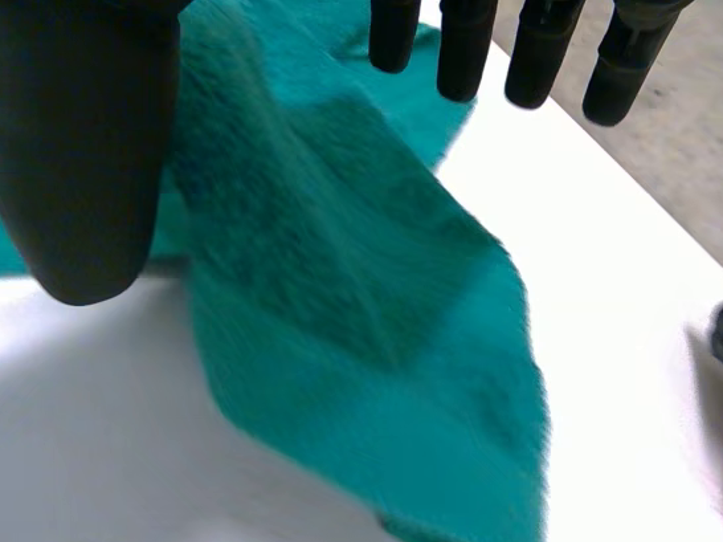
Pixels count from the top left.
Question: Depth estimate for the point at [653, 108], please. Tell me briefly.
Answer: Somewhere near 54.1 centimeters.

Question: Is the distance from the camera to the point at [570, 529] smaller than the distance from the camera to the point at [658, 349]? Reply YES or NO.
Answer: YES.

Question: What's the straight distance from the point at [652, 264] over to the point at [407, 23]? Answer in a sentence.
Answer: I'd say 35.4 centimeters.

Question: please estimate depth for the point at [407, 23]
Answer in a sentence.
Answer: That's 14.4 centimeters.

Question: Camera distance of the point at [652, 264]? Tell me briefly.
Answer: 41.3 centimeters.

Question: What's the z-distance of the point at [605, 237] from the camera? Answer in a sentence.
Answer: I'd estimate 38.8 centimeters.

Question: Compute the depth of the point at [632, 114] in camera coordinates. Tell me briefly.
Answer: 55.4 centimeters from the camera.

